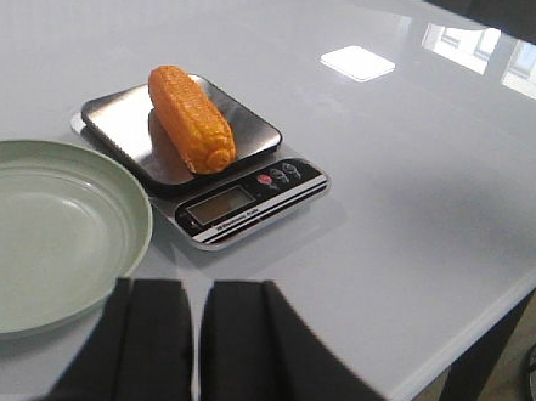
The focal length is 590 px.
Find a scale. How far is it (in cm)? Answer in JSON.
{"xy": [215, 209], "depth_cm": 45.2}
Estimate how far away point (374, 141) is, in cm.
59.6
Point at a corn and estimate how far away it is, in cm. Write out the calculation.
Pixel: (199, 130)
Opposite edges: (167, 132), (213, 104)
Size in pixels = √((213 - 167)² + (132 - 104)²) = 54 px
Real size ≈ 4.3 cm
Depth = focal length × real size / size in pixels = 590 × 4.3 / 54 = 47.0 cm
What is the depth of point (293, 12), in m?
0.844
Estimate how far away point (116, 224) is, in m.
0.450
